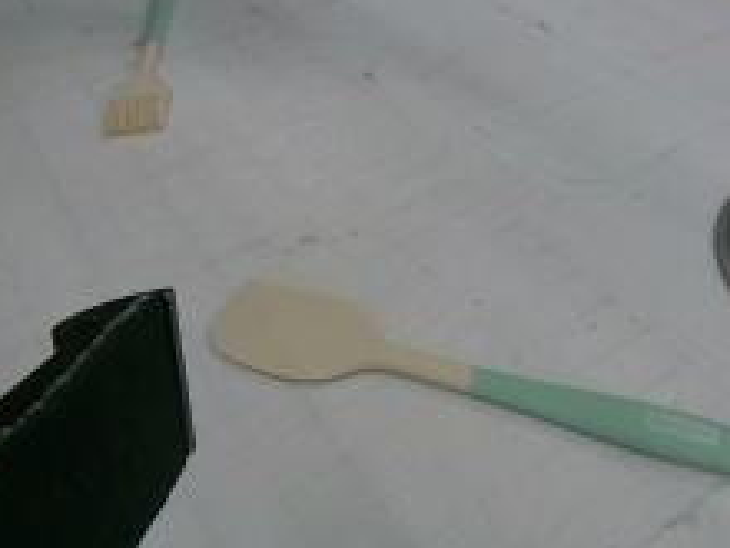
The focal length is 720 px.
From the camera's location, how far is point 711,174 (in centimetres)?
32.0

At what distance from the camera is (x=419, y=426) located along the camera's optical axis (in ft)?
0.798

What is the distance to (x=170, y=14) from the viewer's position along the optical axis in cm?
51.3

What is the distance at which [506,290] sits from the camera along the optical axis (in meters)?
0.284

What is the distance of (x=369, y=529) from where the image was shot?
21.9 centimetres

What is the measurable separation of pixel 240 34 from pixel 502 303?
0.291m

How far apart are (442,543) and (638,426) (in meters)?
0.073

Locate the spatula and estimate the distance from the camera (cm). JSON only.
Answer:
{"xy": [479, 373], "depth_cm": 25.2}

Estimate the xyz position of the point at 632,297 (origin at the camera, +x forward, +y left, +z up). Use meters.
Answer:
(0.272, -0.105, -0.009)

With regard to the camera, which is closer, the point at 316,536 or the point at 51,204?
the point at 316,536

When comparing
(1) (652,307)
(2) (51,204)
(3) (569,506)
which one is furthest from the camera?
(2) (51,204)

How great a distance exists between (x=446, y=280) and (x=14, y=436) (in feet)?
0.780

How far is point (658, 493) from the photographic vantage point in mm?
212

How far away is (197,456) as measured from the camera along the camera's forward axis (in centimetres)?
24.7

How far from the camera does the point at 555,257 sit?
29.4 centimetres

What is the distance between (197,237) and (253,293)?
0.163 ft

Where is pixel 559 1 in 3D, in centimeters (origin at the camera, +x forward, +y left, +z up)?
(47.1, -13.0, 18.2)
